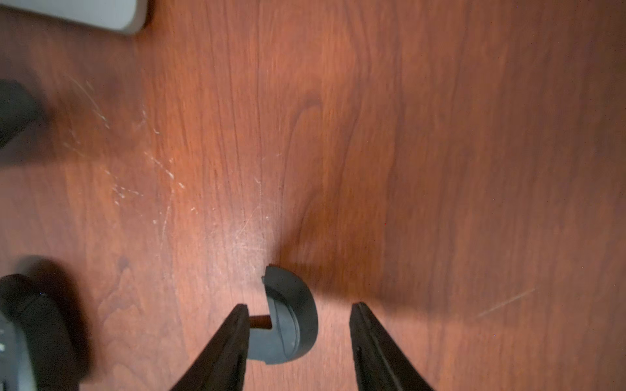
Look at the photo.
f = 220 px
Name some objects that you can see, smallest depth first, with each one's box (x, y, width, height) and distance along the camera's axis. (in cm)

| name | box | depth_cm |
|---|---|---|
| black plastic part | [171, 304, 79, 87] | 6.1 |
| black plastic part | [248, 266, 70, 98] | 10.9 |

